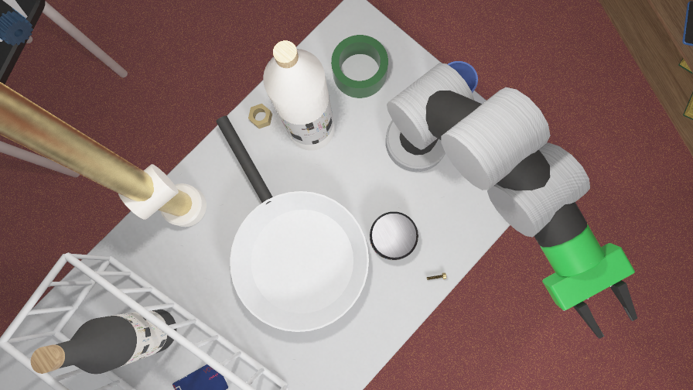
(1) Which one is deeper in the image, the point at 371,94 or the bottle at pixel 300,95? Answer in a sentence.
Solution: The point at 371,94 is deeper.
(2) what depth is the pan at pixel 295,254 at
Round it. Tell me briefly.
Solution: Looks like 85 cm.
(3) Answer this for the image: the gear at pixel 15,28 closer to the camera than the point at 534,378?
Solution: Yep
